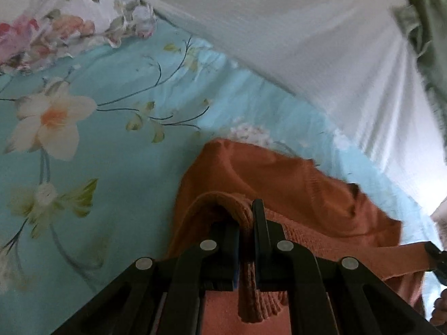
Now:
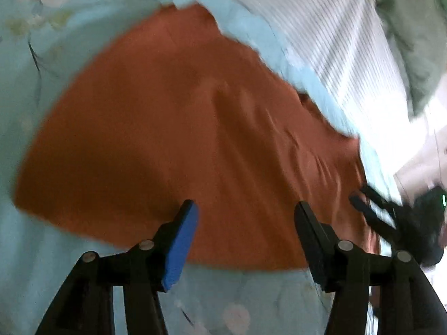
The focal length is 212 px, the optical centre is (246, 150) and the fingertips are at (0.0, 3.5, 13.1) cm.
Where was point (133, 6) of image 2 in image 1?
[166, 141]
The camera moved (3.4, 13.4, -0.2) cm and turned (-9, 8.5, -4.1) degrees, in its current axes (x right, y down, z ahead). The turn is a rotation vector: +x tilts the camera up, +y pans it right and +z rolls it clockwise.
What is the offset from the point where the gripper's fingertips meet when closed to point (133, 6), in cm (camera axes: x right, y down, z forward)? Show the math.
In image 1: (166, 141)
Lens distortion: too large to triangulate
Depth ≈ 18.5 cm
Right of the camera ≈ -13.7 cm
Down from the camera ≈ -17.5 cm
From the fingertips = (right, down, depth) - fingertips = (-13.7, -17.5, 18.5) - (0.0, 3.5, 13.1) = (-13.7, -21.0, 5.4) cm
Would the fingertips close on that exact spot? no
